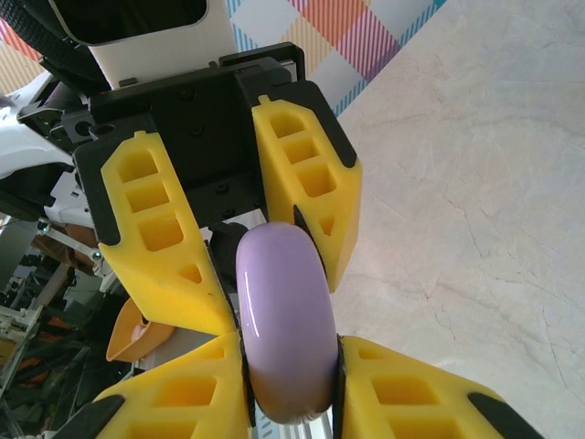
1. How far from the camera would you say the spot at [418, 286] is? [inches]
About 15.2 in from the camera.
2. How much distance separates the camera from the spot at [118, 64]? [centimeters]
12.6 cm from the camera.
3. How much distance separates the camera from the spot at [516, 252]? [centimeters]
Roughly 32.5 cm from the viewpoint.
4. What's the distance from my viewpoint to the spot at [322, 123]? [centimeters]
It's about 11.7 cm away.
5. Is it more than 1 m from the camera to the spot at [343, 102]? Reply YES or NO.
NO
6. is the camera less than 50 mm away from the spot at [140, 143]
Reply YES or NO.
NO
